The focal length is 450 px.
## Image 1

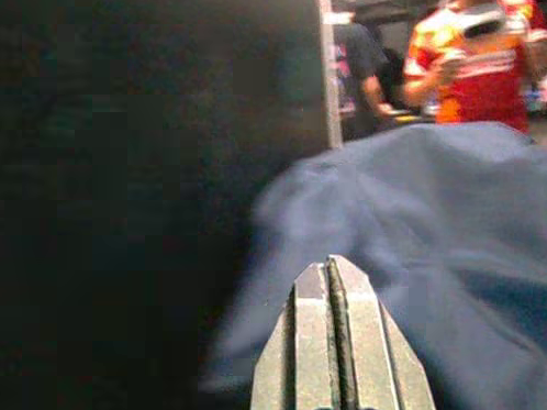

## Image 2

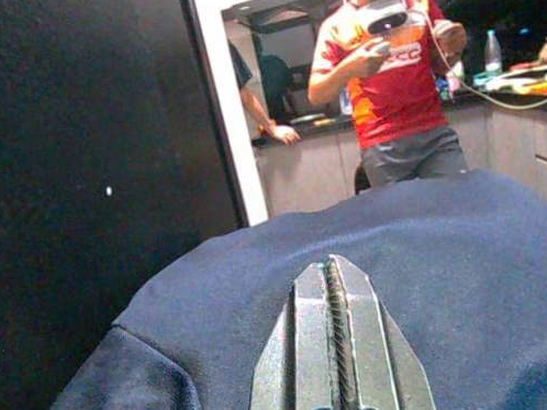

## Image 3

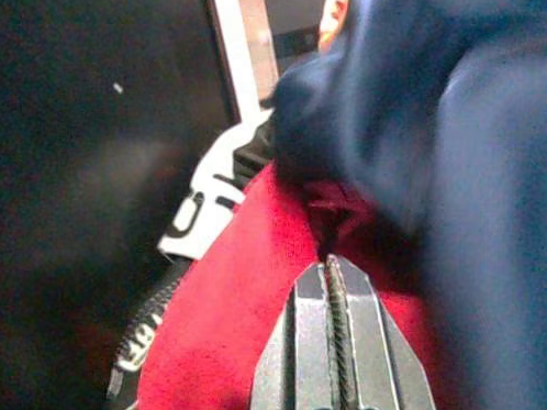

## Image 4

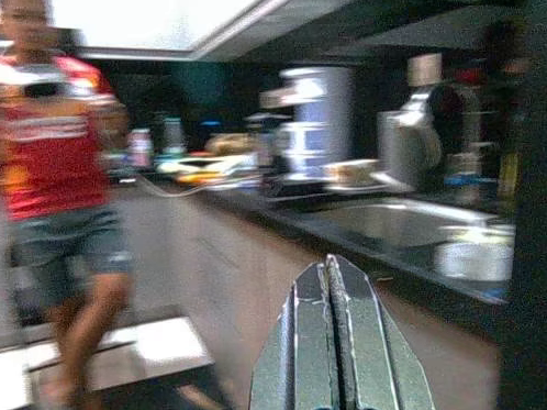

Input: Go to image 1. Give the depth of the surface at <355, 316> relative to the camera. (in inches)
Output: 3.1in
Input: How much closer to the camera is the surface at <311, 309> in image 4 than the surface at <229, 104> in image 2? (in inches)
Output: 40.9in
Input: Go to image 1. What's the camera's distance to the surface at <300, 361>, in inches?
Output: 2.7in
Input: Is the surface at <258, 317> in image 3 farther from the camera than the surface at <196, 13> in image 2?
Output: no
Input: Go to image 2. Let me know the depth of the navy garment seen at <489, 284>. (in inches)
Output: 4.7in
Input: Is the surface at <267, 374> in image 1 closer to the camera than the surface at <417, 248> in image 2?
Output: yes
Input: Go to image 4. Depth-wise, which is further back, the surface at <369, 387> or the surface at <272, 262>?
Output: the surface at <272, 262>
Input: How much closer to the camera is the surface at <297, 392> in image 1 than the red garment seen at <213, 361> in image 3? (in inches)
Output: 1.8in
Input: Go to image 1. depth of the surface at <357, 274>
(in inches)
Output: 3.6in
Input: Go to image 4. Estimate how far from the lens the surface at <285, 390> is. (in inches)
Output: 2.9in
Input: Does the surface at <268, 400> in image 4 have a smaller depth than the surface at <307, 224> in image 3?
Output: yes
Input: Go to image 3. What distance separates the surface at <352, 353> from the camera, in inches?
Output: 3.0in
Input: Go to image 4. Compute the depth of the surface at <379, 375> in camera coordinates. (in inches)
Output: 2.9in
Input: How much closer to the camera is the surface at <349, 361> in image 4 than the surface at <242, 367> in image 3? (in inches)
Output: 1.1in
